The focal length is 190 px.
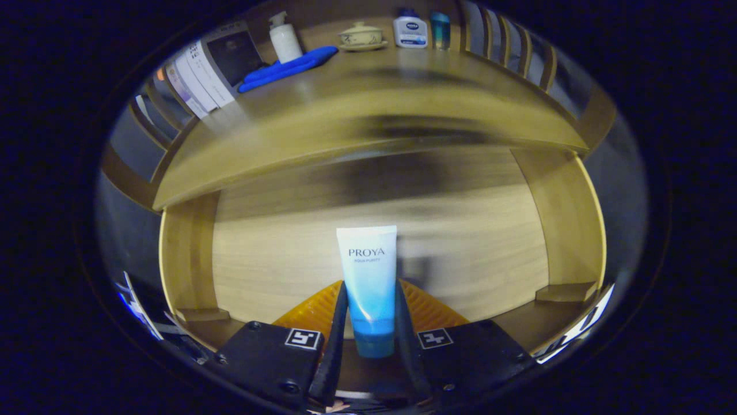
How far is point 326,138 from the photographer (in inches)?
3.70

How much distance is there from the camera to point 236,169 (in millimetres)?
95

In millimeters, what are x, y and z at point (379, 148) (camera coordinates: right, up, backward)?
(3, 38, -92)

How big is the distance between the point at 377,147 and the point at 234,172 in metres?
0.09

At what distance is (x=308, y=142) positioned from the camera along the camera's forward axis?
3.71 inches

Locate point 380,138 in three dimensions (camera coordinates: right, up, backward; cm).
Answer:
(0.4, 4.3, -9.0)

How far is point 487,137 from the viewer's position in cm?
8.6

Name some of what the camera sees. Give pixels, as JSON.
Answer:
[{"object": "teal bottle", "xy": [440, 30]}, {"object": "open wooden drawer", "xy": [190, 259]}, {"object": "saucer", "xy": [363, 47]}, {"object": "white pump bottle", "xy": [284, 37]}, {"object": "white-and-blue bottle", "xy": [410, 30]}, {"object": "blue cloth", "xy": [288, 68]}]

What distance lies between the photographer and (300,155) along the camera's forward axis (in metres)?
0.09

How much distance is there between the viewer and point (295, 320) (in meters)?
0.08

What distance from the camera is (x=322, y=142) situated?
0.09 meters

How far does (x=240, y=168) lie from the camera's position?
0.309ft
